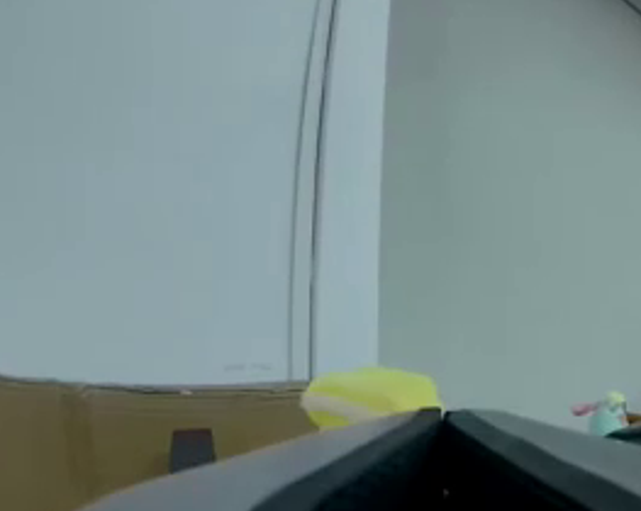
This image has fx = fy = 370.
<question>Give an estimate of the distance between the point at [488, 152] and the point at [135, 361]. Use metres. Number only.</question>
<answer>0.906</answer>
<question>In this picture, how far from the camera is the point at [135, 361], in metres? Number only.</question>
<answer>0.487</answer>
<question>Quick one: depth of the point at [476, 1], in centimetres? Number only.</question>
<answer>93.6</answer>
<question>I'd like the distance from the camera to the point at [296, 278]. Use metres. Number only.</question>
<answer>0.538</answer>
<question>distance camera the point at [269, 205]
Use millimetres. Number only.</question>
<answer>548</answer>
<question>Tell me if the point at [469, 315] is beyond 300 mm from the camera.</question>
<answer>yep</answer>
